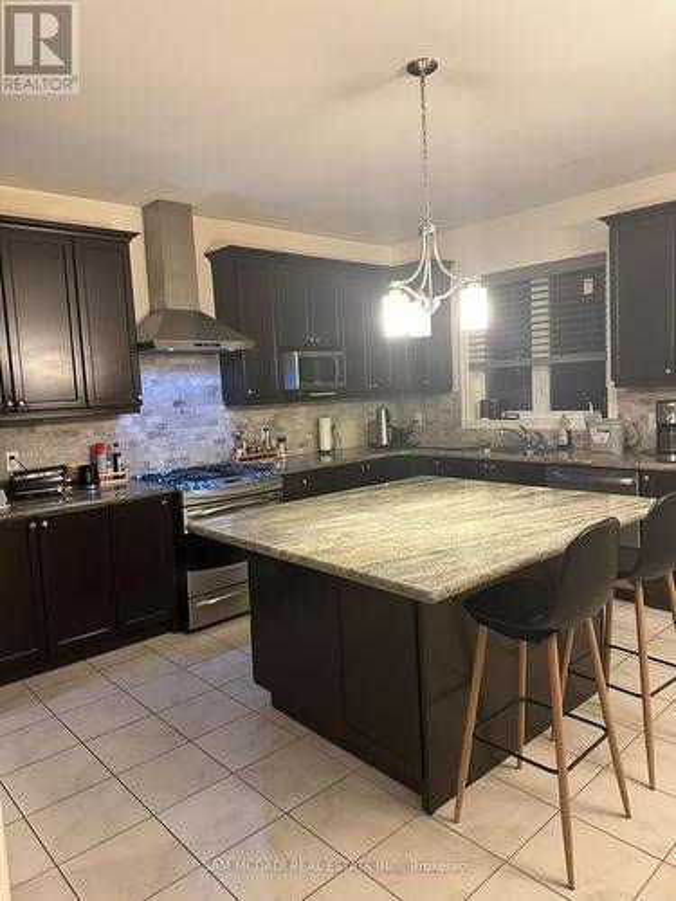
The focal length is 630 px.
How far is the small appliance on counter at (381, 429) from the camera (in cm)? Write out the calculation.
Edges: (381, 405), (381, 448)
Real span ~ 38.5 cm
Apparent span = 448 - 405 = 43 px
Depth = focal length * real span / apparent span = 630 * 38.5 / 43 = 564.1 cm
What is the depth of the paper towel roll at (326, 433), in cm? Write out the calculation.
Edges: (325, 416), (325, 454)
Real span ~ 32.5 cm
Apparent span = 454 - 416 = 38 px
Depth = focal length * real span / apparent span = 630 * 32.5 / 38 = 538.8 cm
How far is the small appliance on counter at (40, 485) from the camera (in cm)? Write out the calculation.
Edges: (6, 486), (67, 479)
Real span ~ 35.9 cm
Apparent span = sqrt((67 - 6)**2 + (486 - 479)**2) = 61 px
Depth = focal length * real span / apparent span = 630 * 35.9 / 61 = 370.8 cm
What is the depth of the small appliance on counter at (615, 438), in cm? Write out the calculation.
Edges: (587, 435), (639, 438)
Real span ~ 36.1 cm
Apparent span = sqrt((639 - 587)**2 + (438 - 435)**2) = 52 px
Depth = focal length * real span / apparent span = 630 * 36.1 / 52 = 437.4 cm
